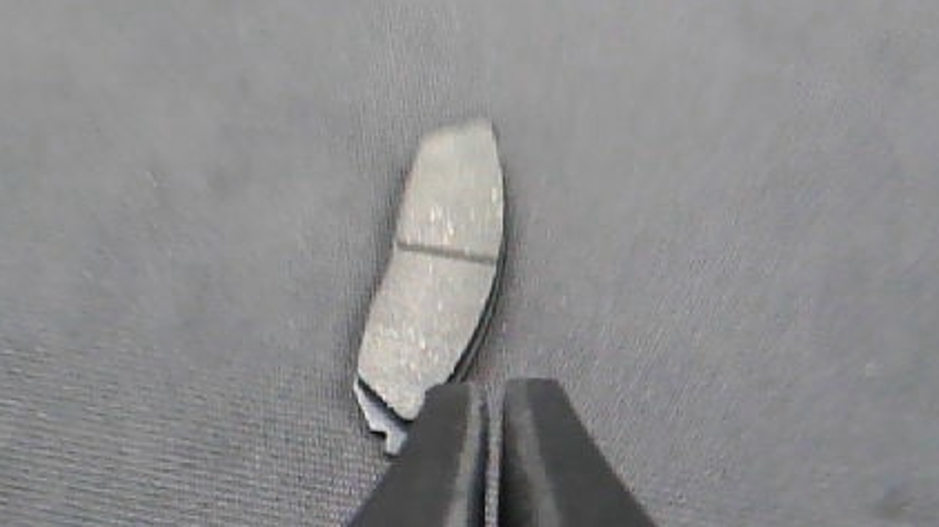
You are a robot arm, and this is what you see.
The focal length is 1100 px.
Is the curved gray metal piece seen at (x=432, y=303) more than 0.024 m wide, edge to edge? Yes
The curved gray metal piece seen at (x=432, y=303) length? Around 0.114 m
